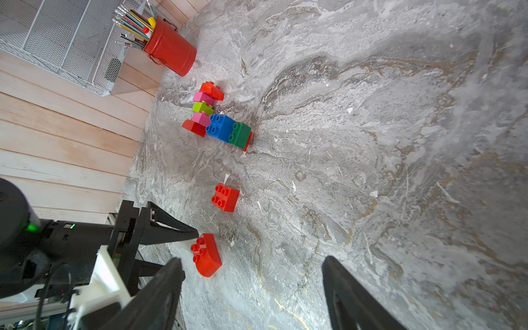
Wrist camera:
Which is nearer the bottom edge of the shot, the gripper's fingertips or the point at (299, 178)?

The gripper's fingertips are nearer the bottom of the shot than the point at (299, 178).

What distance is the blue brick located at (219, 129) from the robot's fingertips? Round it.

Close to 0.20 metres.

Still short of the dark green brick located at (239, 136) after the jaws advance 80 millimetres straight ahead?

yes

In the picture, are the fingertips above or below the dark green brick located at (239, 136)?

The fingertips appear below the dark green brick located at (239, 136) in the picture.

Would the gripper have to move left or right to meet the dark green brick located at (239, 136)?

Left for the dark green brick located at (239, 136).

